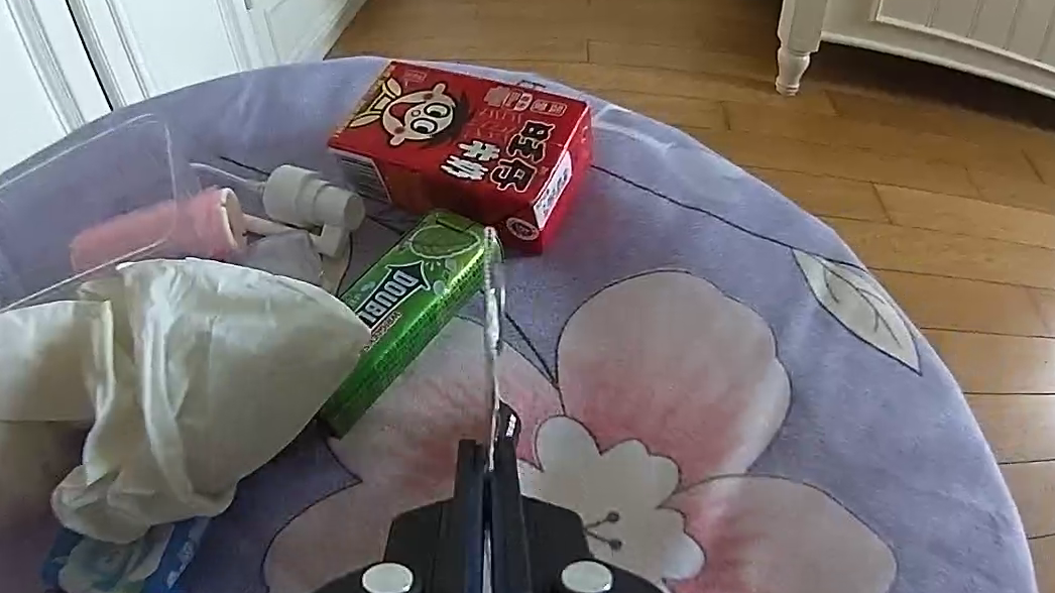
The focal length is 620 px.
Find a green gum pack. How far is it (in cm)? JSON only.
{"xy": [416, 301], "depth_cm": 18.7}
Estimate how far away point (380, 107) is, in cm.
22.6
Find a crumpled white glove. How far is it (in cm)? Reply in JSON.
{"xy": [168, 371], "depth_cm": 13.5}
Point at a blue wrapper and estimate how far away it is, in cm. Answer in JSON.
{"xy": [123, 563], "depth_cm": 12.9}
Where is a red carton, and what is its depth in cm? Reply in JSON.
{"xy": [466, 154], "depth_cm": 20.9}
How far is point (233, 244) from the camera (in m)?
0.219
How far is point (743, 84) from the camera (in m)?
1.311
